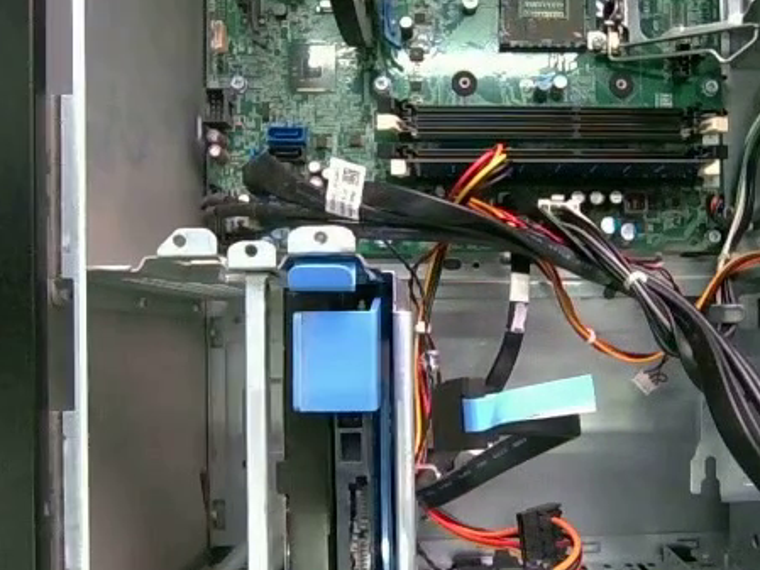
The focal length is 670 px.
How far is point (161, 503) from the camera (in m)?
0.258
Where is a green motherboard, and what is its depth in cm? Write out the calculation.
Location: (478, 53)
Opposite edges: (207, 85), (721, 85)
Size in the image = 721 - 207 = 514 px
Actual size ≈ 24.2 cm
Depth = focal length × actual size / size in the image = 670 × 24.2 / 514 = 31.5 cm
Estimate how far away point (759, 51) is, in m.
0.314
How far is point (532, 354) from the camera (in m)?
0.333
